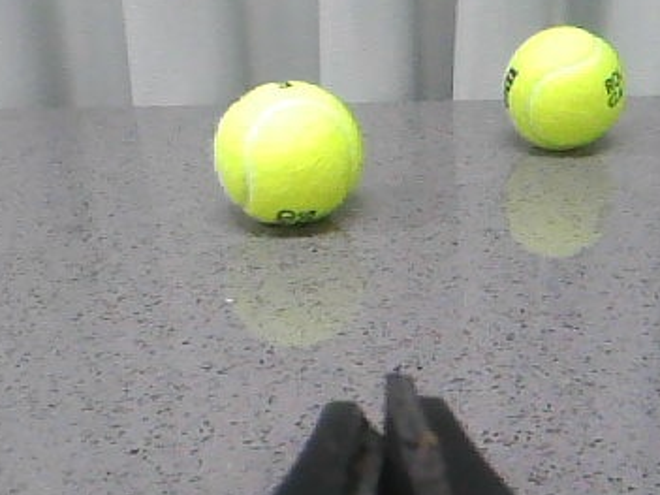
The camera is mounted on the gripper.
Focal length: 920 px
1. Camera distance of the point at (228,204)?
0.477 m
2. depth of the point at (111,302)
0.380 m
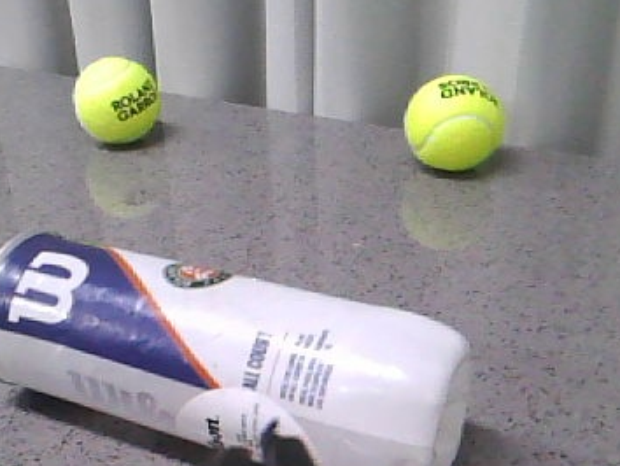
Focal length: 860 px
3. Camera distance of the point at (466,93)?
0.619 m
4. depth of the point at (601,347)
0.448 m
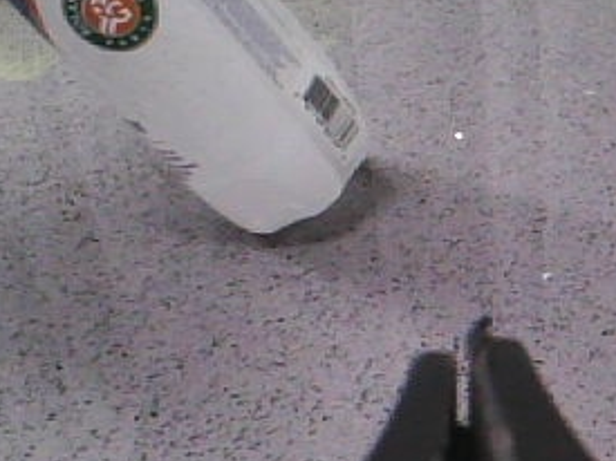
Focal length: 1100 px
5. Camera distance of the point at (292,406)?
0.370 m
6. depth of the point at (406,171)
0.483 m
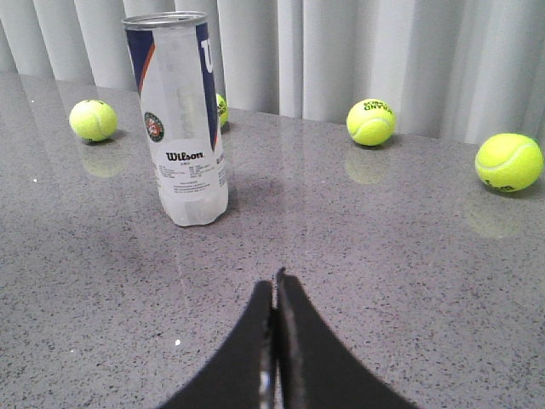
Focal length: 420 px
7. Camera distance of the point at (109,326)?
0.339 m
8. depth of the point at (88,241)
0.445 m
